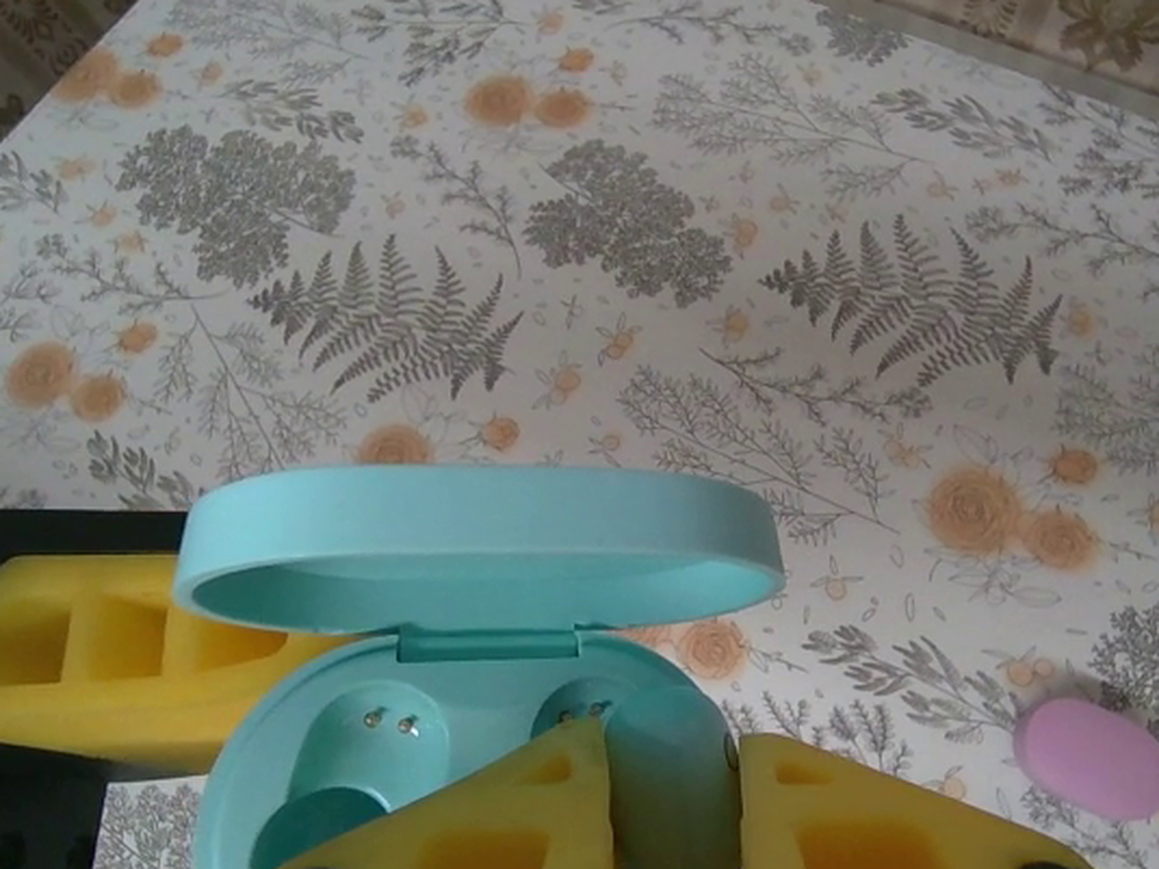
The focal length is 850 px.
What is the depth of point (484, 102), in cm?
51.9
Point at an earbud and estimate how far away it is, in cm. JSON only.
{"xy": [670, 748], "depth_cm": 8.4}
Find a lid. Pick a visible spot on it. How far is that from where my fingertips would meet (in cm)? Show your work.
Where the fingertips would meet: at (675, 772), depth ≈ 9.3 cm
Lid: at (343, 549), depth ≈ 6.6 cm
Forward = object depth − fingertip depth = 6.6 − 9.3 = -2.7 cm
Right of the fingertips ≈ -2.7 cm
Down from the fingertips ≈ -2.8 cm
Straight-line distance = √(forward² + right² + down²) = √((-2.7)² + (-2.7)² + (-2.8)²) = 4.7 cm
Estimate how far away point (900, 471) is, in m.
0.419
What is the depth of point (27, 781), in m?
0.128
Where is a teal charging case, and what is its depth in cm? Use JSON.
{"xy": [488, 586], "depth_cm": 10.0}
